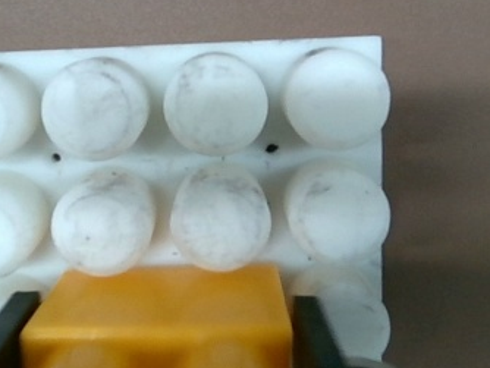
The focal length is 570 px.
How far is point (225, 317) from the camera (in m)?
0.130
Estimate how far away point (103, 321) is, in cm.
13.0
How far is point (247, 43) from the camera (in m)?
0.161
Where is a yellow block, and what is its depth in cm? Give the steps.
Position in the image: (162, 345)
Endpoints: (22, 356), (291, 356)
Apparent size = 291 - 22 = 269 px
Physical size: about 6.0 cm
Distance = focal length * physical size / apparent size = 570 * 6.0 / 269 = 12.7 cm
